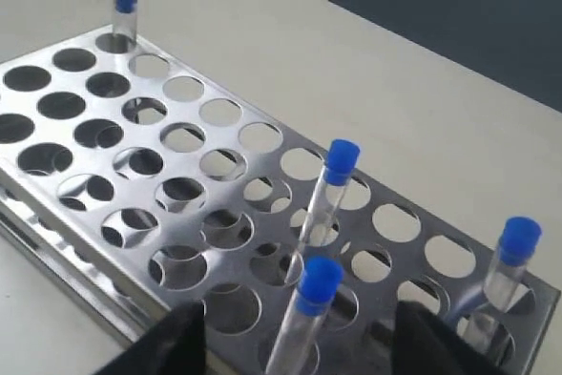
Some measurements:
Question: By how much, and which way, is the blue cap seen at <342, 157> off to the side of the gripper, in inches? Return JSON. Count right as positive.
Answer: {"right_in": 0.6}

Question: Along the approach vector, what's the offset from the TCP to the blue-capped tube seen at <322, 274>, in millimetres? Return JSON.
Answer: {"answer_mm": 23}

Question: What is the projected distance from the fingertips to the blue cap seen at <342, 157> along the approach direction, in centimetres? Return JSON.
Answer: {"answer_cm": 7.4}

